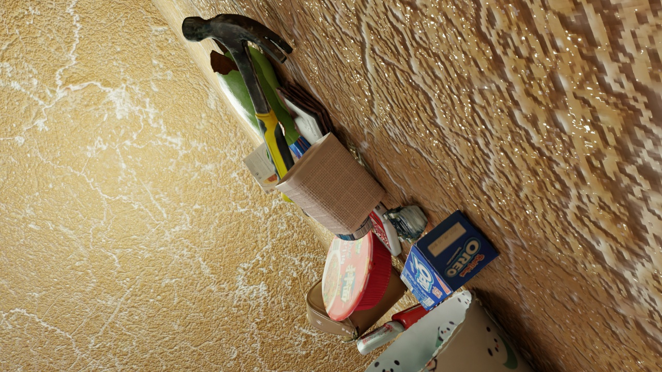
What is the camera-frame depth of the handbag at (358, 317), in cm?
97.2
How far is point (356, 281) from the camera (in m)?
0.83
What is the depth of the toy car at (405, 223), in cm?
55.7
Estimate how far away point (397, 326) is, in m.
0.82
